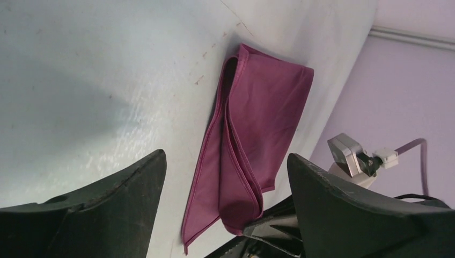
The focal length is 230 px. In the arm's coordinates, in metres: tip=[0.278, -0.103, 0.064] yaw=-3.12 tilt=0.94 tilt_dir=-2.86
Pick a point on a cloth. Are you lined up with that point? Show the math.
Cloth: pixel (264, 84)
Spot straight below the gripper: (165, 124)
Gap right in the image: about 0.143 m
Gap up in the image: about -0.024 m (measured in the arm's xy plane; from this camera angle, the point appears above the landing spot)
Image right, in the arm's axes = (cos(yaw), sin(yaw)) = (cos(-3.12), sin(-3.12)) = (-1.000, -0.022)
Image up, in the arm's axes = (-sin(yaw), cos(yaw)) = (0.022, -1.000)
Move = gap right * image right + gap up * image up = 0.143 * (-1.000, -0.022) + (-0.024) * (0.022, -1.000) = (-0.144, 0.021) m
Target = tip + move = (0.278, -0.103) + (-0.144, 0.021) = (0.134, -0.082) m
Length of the move = sqrt((-0.144)^2 + 0.021^2) = 0.146 m
Lined up (within 0.02 m)? 0.146 >= 0.02, so no
